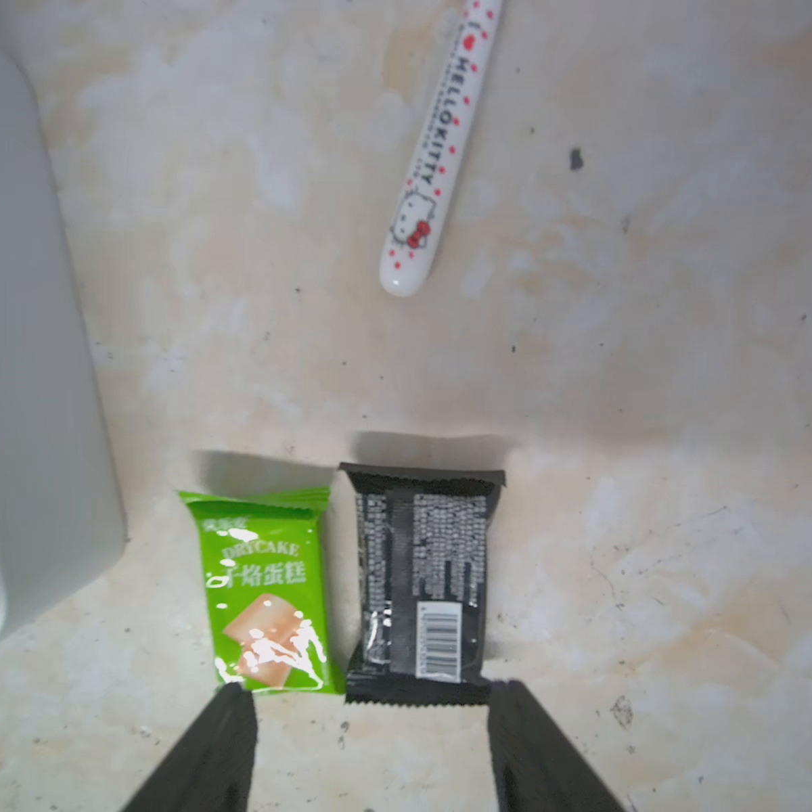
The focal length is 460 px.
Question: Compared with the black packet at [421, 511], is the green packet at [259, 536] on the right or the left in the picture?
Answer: Left

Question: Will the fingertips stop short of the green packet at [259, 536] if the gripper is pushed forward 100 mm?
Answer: No

